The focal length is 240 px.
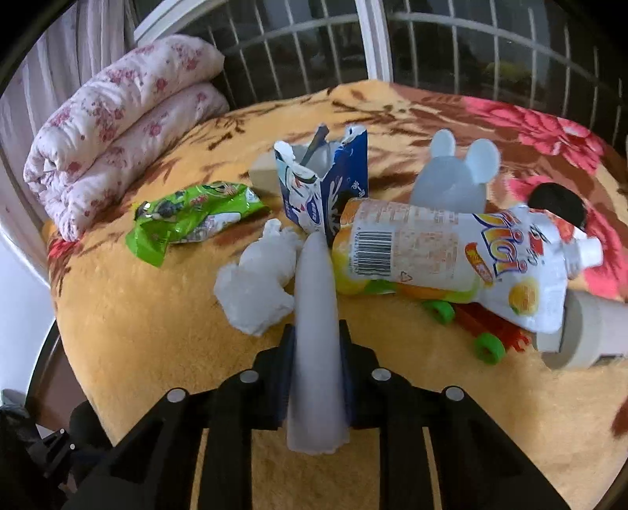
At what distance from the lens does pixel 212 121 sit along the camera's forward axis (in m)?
0.48

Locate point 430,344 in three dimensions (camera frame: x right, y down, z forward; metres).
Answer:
(0.062, 0.039, 0.116)

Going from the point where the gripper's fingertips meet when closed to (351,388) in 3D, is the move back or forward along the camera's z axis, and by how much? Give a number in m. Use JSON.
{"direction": "back", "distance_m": 0.053}

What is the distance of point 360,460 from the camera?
7.7cm

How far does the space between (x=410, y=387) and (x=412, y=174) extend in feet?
0.68

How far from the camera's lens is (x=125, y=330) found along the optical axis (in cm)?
14.2

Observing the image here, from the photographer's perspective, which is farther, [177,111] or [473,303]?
[177,111]

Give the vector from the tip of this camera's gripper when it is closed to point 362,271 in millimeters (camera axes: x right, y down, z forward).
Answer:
(25, -37, 5)

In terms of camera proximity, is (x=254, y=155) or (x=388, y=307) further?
(x=254, y=155)

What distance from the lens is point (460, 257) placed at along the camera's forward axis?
102 mm

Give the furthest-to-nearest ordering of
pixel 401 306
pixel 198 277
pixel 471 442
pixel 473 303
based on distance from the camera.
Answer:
pixel 198 277, pixel 401 306, pixel 473 303, pixel 471 442

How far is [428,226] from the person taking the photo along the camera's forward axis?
11.1cm

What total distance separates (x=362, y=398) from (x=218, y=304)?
0.364 feet

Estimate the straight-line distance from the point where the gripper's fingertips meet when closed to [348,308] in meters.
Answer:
0.03

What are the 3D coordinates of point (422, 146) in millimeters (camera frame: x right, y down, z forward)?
(133, -158, 252)

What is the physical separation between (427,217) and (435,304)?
0.158ft

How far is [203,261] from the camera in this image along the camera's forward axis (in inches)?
7.29

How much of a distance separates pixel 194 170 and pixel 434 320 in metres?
0.36

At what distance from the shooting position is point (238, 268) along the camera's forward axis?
131mm

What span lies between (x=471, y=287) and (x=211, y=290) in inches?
6.33

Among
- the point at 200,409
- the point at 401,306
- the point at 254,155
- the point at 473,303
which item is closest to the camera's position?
the point at 200,409

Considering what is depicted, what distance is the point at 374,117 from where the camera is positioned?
32.1 cm

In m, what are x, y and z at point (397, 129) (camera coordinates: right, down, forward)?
(0.117, -0.205, 0.288)

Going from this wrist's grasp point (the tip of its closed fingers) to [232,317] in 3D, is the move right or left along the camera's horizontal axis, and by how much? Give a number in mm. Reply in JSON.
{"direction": "left", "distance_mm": 46}

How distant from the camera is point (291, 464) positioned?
0.261 ft

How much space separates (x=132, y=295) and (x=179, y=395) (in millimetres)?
154

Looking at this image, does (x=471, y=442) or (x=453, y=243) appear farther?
(x=453, y=243)
